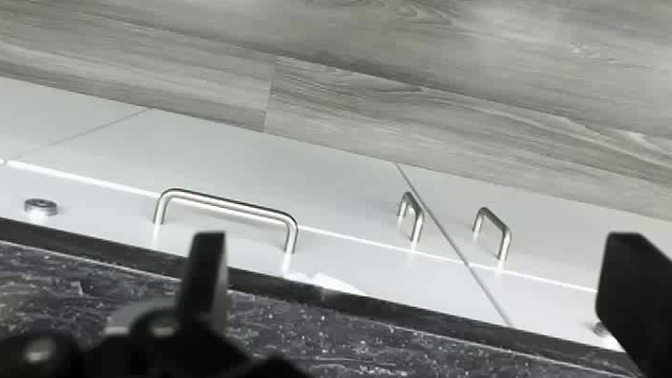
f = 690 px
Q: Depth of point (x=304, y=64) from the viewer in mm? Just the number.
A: 1367
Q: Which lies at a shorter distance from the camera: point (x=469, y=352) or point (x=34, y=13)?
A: point (x=469, y=352)
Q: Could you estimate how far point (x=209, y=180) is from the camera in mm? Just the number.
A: 755
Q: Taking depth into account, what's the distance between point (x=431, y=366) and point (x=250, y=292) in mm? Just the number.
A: 112
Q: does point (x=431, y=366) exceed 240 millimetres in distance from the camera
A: yes
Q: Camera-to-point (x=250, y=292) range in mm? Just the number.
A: 395
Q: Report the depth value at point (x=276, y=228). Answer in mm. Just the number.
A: 594
